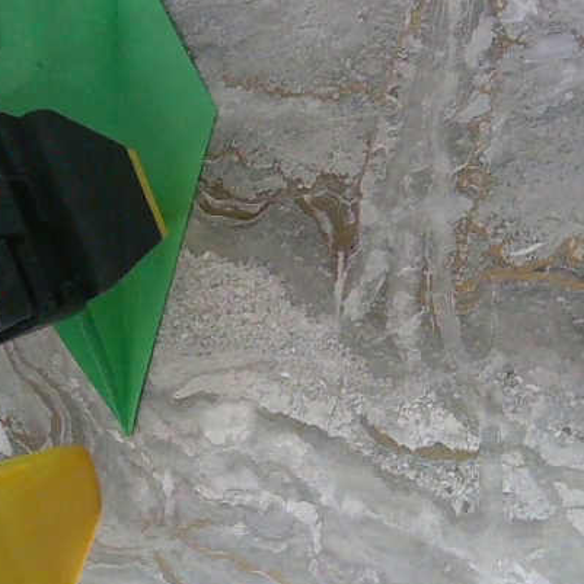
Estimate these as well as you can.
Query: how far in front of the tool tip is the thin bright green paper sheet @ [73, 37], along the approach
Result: roughly 18.5 centimetres
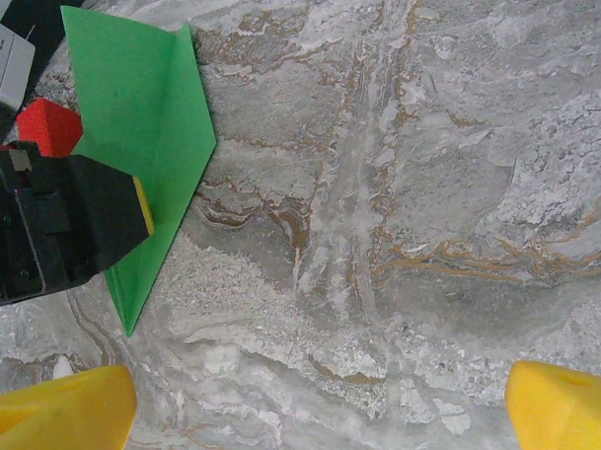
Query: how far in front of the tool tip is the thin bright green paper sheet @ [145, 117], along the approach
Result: roughly 19.7 centimetres
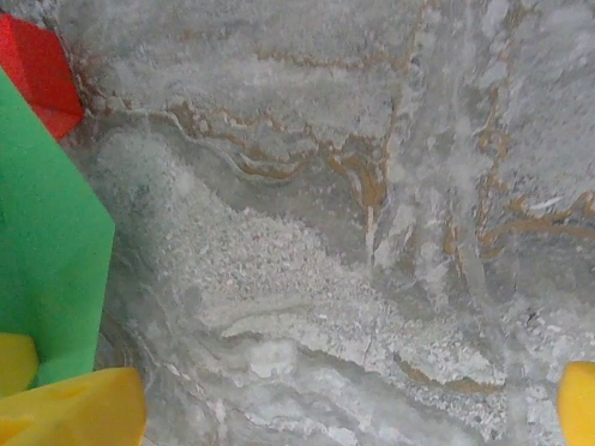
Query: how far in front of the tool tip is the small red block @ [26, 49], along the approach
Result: roughly 19.0 centimetres
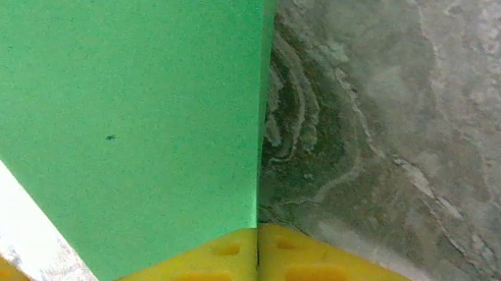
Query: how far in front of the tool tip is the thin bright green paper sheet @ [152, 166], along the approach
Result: roughly 3.0 centimetres
